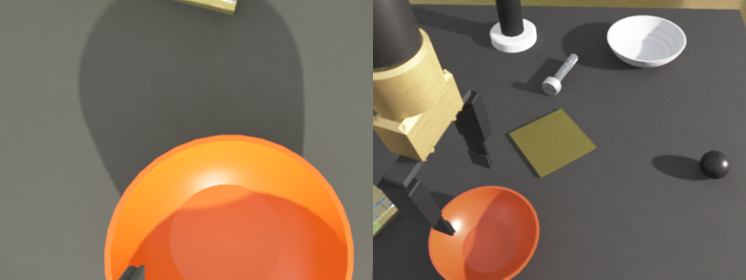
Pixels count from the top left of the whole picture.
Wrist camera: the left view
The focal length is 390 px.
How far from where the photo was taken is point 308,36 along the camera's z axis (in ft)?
0.765

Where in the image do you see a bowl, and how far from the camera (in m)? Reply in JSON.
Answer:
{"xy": [233, 240], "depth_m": 0.235}

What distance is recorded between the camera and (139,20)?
0.238 meters

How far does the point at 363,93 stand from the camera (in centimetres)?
23.2

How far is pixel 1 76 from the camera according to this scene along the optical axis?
243 millimetres

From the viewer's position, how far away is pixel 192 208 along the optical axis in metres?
0.235

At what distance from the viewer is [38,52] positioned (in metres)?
0.241

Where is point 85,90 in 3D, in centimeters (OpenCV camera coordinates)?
(-6.1, -3.0, 24.0)

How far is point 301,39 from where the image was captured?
23.3 centimetres

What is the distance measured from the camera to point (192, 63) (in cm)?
23.7
